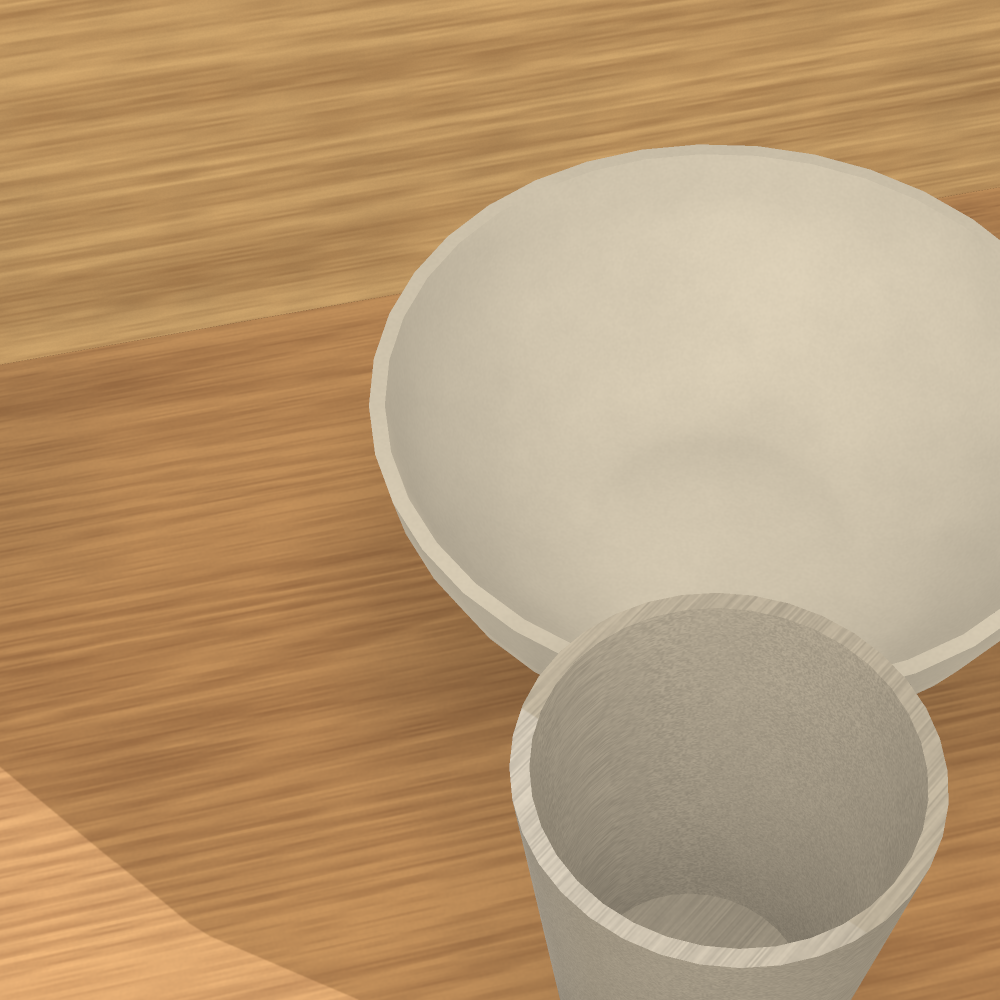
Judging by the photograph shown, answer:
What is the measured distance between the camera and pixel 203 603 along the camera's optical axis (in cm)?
45.4

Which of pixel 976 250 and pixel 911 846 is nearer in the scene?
pixel 911 846

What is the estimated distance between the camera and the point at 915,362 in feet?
1.536

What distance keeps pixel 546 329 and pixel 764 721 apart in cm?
12.9

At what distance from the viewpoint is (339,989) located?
15.76 inches

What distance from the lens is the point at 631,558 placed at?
45.6 centimetres

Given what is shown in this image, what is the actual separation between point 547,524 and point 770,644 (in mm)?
108

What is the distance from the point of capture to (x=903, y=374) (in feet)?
1.541

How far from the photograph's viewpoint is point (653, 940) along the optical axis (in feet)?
1.047

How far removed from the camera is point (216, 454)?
0.479m

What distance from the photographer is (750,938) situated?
402 mm

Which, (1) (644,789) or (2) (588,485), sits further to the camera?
(2) (588,485)

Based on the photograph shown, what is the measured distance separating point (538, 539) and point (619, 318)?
5.5 cm

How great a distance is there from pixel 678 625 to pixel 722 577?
97mm

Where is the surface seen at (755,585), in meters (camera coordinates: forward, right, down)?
(0.452, 0.052, 0.017)

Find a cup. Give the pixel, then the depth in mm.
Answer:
(723, 803), 389 mm

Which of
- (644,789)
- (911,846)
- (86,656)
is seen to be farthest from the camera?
(86,656)

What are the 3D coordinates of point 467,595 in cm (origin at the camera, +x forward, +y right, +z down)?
(39.5, -0.6, 1.7)
